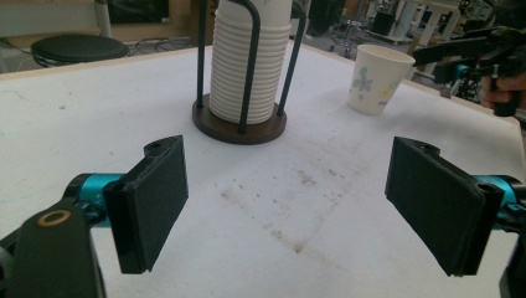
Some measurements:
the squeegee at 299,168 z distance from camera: Not in frame.
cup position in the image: 378,78
